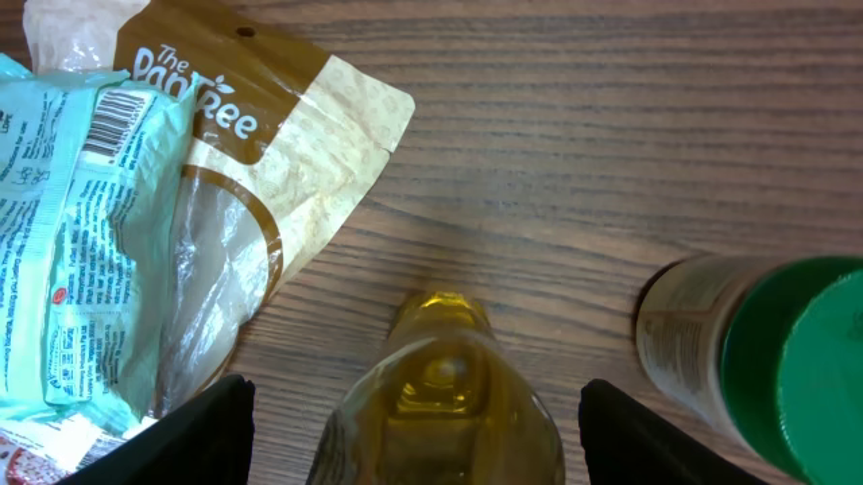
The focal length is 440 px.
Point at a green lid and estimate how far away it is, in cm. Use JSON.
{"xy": [792, 350], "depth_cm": 10.8}
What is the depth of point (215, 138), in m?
0.16
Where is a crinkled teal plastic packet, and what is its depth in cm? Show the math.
Pixel: (95, 128)
Opposite edges: (57, 412), (98, 73)
Size in pixels = sqrt((98 - 57)**2 + (412 - 73)**2) = 341 px
Real size ~ 11.7 cm
Depth = focal length * real size / size in pixels = 440 * 11.7 / 341 = 15.1 cm
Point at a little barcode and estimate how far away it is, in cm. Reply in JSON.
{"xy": [122, 105], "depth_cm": 14.6}
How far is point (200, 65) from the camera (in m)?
0.17
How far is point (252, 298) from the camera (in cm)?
18.1
